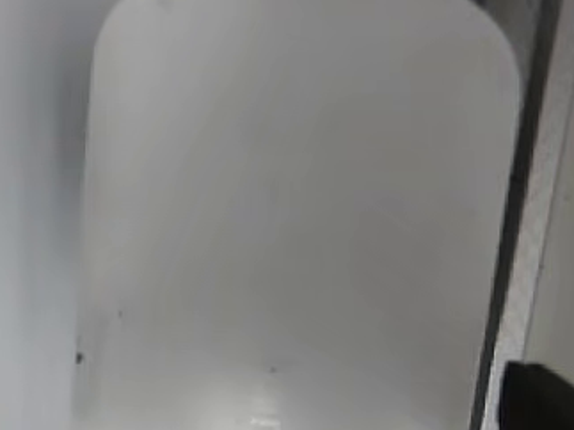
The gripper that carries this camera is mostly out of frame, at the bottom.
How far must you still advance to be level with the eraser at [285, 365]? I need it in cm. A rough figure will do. 2
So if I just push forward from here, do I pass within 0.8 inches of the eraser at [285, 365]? Yes
